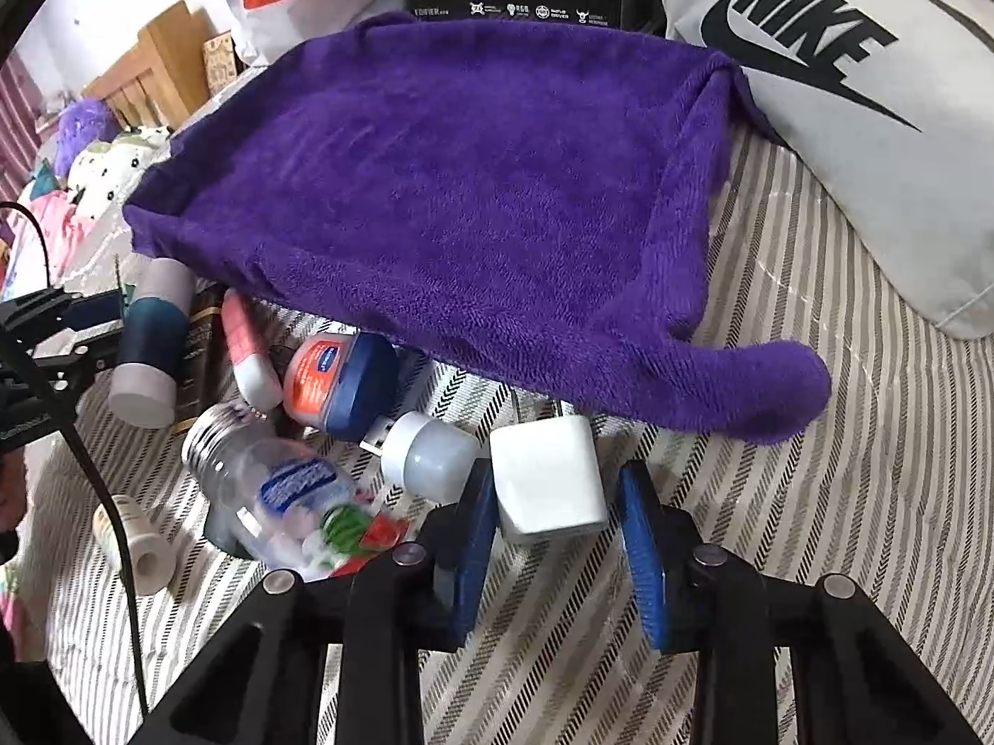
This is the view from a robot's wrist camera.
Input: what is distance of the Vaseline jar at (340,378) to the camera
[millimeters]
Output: around 122 millimeters
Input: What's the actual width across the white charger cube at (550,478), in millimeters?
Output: around 26 millimeters
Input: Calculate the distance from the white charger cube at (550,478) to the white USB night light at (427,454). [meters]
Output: around 0.034 meters
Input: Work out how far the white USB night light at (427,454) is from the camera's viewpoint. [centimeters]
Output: around 11.1 centimeters
